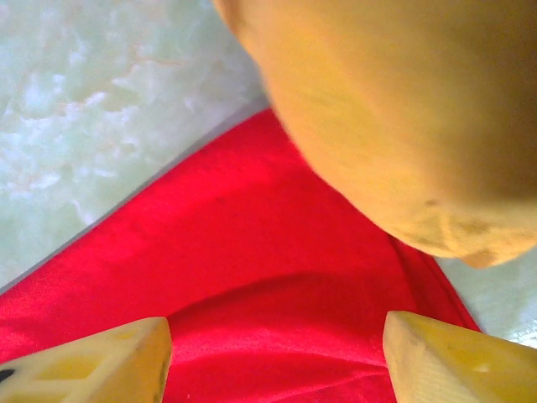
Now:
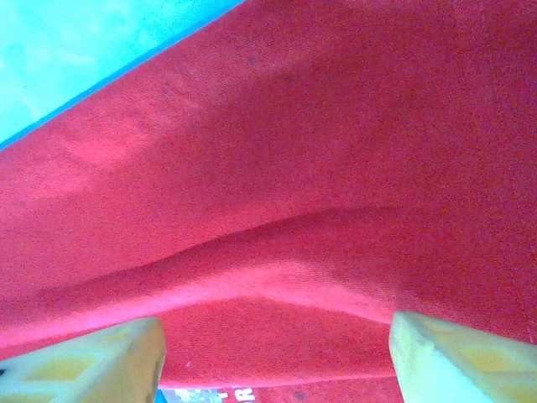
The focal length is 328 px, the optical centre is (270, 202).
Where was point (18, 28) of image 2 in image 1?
[69, 156]
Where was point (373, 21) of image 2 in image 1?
[284, 146]
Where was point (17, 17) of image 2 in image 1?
[68, 149]
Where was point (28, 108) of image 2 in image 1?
[74, 206]
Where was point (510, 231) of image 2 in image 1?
[386, 275]
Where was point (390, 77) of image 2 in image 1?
[298, 180]
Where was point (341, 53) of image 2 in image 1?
[267, 166]
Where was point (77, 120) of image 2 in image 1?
[106, 213]
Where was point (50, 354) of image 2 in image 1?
on the gripper
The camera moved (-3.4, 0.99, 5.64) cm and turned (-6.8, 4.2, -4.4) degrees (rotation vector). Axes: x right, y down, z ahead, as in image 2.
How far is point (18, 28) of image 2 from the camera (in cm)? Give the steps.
In image 1: (69, 156)
Lens distortion: small
With the camera's turn undone = (69, 156) rotated by (6.8, -4.2, 4.4) degrees = (34, 94)
Disparity in y = 94 - 28 = 66 px
Pixels from centre = 94 - 202 = -108 px
Depth = (focal length · move down - pixels from centre · move ahead) / disparity = (328 · 0.99 - (-108) · 5.64) / 66 = (324.72 - (-609.12)) / 66 = 933.84 / 66 = 14.1 cm
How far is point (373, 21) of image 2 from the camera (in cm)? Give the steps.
In image 1: (284, 146)
Lens distortion: small
With the camera's turn undone = (284, 146) rotated by (6.8, -4.2, 4.4) degrees = (266, 105)
Disparity in x = 266 - 373 = -107 px
Pixels from centre = 266 - 270 = -4 px
Depth = (focal length · move right - pixels from centre · move ahead) / disparity = (328 · (-3.4) - (-4) · 5.64) / (-107) = (-1115.2 - (-22.56)) / (-107) = -1092.64 / (-107) = 10.2 cm
